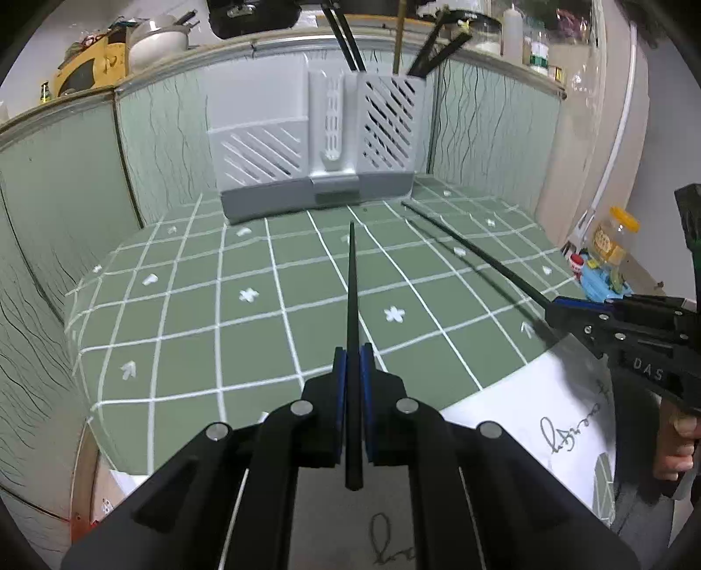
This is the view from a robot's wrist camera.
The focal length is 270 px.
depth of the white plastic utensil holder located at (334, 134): 255 mm
